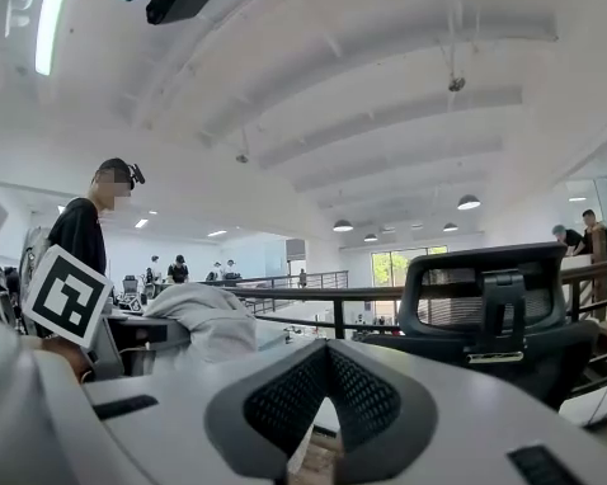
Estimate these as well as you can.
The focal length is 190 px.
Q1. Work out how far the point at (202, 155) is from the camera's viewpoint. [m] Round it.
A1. approximately 3.57 m

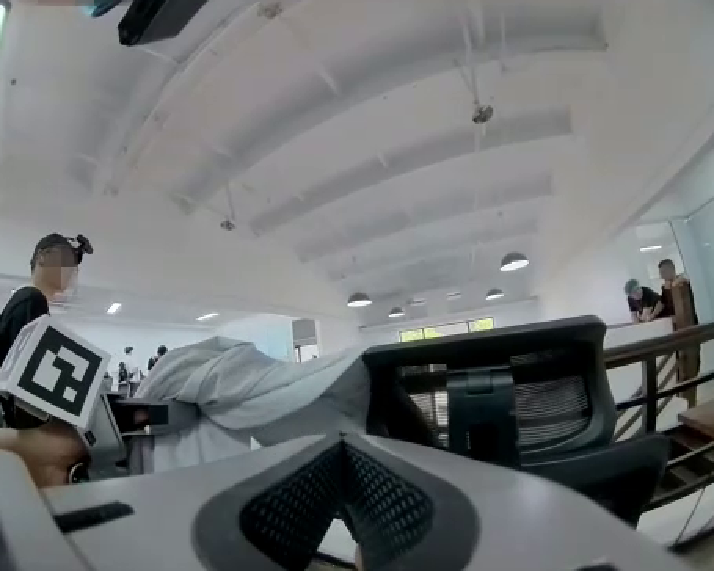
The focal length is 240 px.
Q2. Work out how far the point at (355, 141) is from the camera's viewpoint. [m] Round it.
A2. approximately 2.86 m

